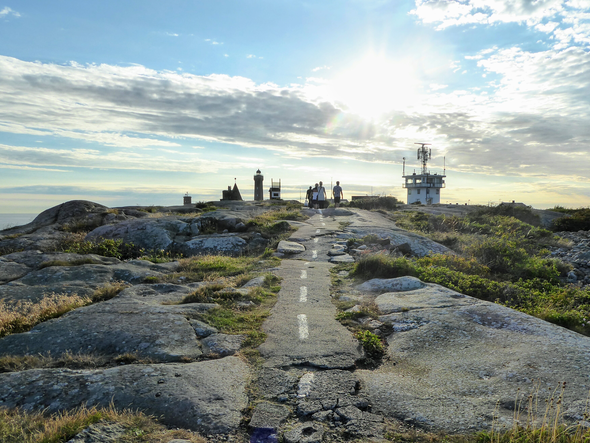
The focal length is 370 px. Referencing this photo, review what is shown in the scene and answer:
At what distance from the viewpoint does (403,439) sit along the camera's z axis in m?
3.29

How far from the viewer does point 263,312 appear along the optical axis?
6825 millimetres

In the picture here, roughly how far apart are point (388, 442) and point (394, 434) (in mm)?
137

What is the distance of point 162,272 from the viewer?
10.5 metres

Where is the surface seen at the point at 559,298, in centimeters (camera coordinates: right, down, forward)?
(633, 184, 872)

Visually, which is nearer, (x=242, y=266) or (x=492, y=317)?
(x=492, y=317)

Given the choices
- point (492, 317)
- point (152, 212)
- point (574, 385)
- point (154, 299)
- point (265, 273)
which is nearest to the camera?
point (574, 385)

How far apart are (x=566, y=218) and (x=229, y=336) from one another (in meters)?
29.4

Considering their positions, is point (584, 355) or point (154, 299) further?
point (154, 299)

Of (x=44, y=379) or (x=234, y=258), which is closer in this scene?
(x=44, y=379)

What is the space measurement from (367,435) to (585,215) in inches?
1223

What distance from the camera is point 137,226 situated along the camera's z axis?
15840 mm

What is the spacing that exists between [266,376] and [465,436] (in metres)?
2.20

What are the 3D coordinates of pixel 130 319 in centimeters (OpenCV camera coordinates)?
(-259, 155, 601)

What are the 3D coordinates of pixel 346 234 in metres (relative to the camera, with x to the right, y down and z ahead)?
(2.10, 0.54, 15.17)

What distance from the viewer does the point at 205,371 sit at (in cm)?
445

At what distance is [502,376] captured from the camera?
412 centimetres

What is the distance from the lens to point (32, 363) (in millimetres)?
4735

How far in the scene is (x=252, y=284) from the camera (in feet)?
28.4

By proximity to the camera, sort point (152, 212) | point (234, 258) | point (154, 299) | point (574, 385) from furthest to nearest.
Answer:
point (152, 212) > point (234, 258) > point (154, 299) > point (574, 385)

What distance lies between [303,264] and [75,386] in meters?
7.56

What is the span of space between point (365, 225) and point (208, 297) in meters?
11.0

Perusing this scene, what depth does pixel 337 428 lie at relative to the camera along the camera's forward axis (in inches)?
136
